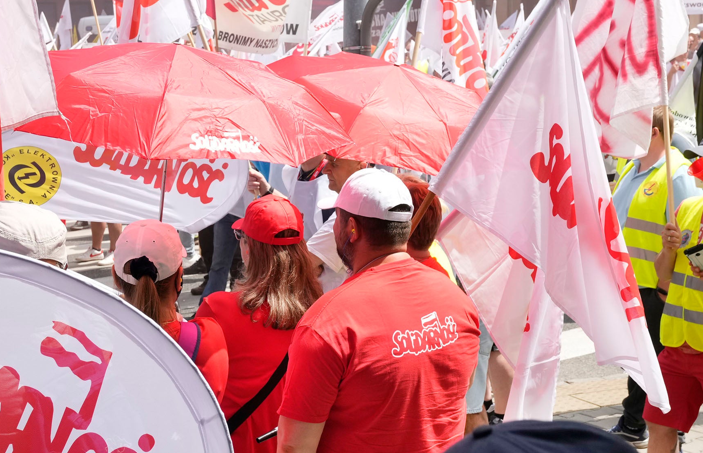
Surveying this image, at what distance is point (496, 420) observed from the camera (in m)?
7.11

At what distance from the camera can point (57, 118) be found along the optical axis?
4499mm

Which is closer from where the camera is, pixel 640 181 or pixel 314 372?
pixel 314 372

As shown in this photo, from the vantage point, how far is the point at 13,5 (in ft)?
10.4

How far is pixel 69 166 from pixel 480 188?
262 centimetres

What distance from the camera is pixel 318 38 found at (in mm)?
13201

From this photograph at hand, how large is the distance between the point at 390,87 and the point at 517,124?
8.20ft

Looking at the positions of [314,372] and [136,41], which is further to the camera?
[136,41]

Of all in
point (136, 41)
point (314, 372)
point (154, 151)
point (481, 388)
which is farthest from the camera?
point (136, 41)

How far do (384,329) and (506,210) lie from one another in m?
0.54

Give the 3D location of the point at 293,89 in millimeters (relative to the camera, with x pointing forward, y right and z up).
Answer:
(5414, -268, 623)

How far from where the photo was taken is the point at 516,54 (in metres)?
3.49

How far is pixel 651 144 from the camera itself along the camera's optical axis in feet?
20.9

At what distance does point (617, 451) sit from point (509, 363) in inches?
121

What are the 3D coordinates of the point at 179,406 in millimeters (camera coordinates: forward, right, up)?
(2297, -337, -352)

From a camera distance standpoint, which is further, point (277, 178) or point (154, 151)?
point (277, 178)

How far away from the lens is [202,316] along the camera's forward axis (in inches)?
143

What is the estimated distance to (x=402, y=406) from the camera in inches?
132

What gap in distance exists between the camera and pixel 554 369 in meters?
3.59

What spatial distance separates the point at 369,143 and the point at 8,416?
11.1ft

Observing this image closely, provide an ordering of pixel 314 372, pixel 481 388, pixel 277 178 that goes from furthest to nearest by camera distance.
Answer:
pixel 277 178
pixel 481 388
pixel 314 372

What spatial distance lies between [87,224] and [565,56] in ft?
40.8

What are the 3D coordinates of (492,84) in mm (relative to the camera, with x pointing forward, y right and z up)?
(3687, 432, 434)
